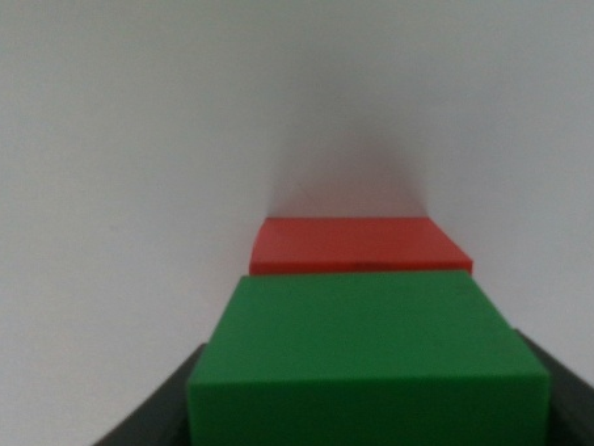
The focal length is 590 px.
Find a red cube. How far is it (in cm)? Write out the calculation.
Pixel: (358, 247)
Opposite edges: (253, 246), (453, 243)
Apparent size = sqrt((453 - 253)^2 + (246 - 243)^2) = 200 px
Physical size: about 5.0 cm
Distance = focal length * physical size / apparent size = 590 * 5.0 / 200 = 14.8 cm
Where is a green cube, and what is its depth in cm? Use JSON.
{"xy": [366, 361], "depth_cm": 8.7}
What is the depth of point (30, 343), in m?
0.175
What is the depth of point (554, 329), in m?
0.181
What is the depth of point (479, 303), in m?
0.115
